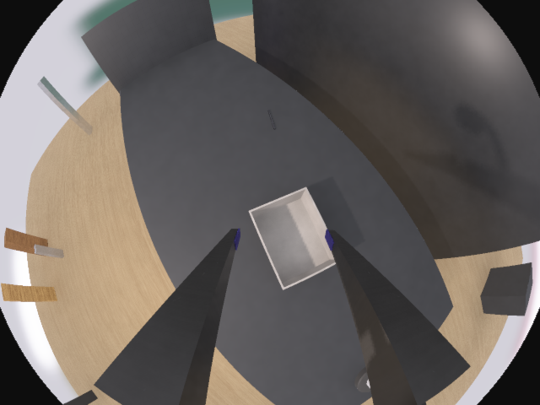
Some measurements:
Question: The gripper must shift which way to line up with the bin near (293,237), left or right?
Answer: Right

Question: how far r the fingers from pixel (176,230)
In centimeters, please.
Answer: Roughly 29.3 cm

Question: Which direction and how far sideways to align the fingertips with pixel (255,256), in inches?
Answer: Left by 1.5 in

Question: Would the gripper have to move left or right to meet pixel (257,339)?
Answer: Left

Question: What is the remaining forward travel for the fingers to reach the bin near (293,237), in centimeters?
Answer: Roughly 16.9 cm

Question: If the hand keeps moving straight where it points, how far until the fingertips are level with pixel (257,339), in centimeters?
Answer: Roughly 3.9 cm

